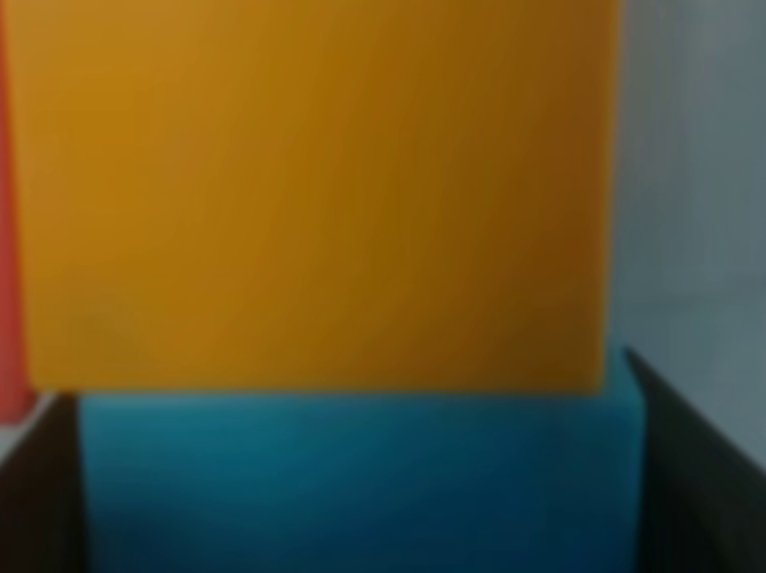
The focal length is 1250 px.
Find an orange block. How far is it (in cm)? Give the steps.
Location: (313, 31)
Edges: (11, 97), (613, 97)
Apparent size = 613 - 11 = 602 px
Physical size ~ 3.9 cm
Distance from the camera = focal length * physical size / apparent size = 1250 * 3.9 / 602 = 8.1 cm
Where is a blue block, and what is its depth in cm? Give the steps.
Location: (263, 493)
Edges: (88, 513), (639, 472)
Apparent size = sqrt((639 - 88)**2 + (513 - 472)**2) = 553 px
Physical size ~ 4.1 cm
Distance from the camera = focal length * physical size / apparent size = 1250 * 4.1 / 553 = 9.3 cm
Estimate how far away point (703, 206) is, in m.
0.124
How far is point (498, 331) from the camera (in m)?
0.085
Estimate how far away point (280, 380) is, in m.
0.086
